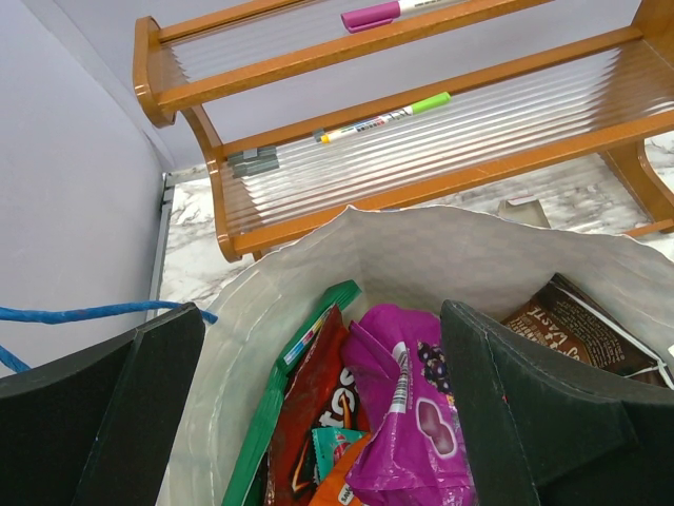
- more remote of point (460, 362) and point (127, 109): point (127, 109)
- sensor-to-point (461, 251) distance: 29 cm
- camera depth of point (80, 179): 48 cm
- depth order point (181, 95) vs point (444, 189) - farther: point (444, 189)
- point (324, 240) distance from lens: 26 cm
